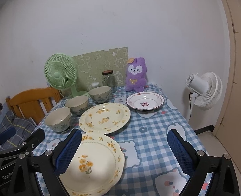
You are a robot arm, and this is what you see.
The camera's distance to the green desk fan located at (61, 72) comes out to 49.3 cm.
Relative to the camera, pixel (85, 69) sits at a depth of 71.6 cm.
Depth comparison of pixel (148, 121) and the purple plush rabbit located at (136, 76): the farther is the purple plush rabbit located at (136, 76).
